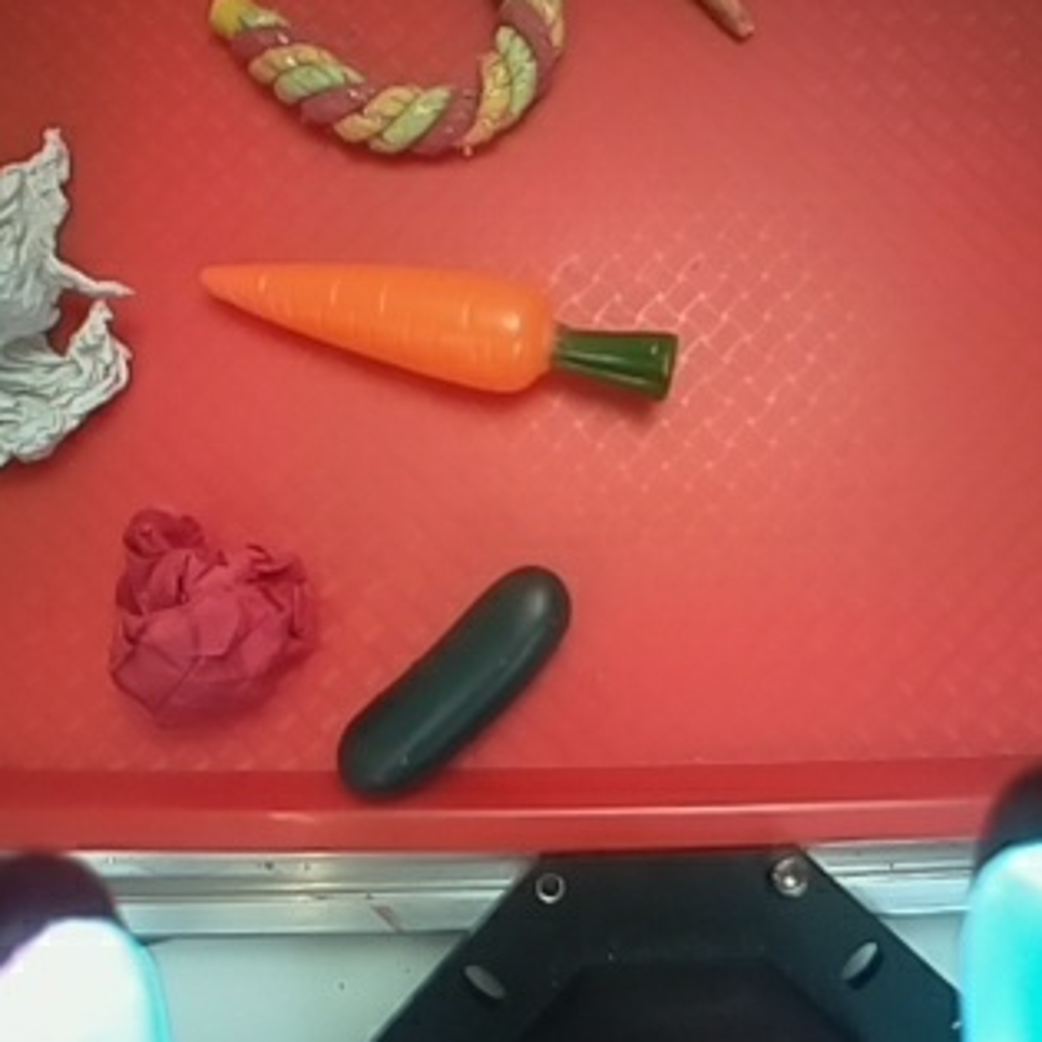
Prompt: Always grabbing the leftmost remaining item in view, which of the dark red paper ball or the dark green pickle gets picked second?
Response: The dark green pickle

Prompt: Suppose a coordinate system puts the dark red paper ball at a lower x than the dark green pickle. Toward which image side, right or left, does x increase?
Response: Right

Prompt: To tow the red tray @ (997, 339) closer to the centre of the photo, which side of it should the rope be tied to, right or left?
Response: Left

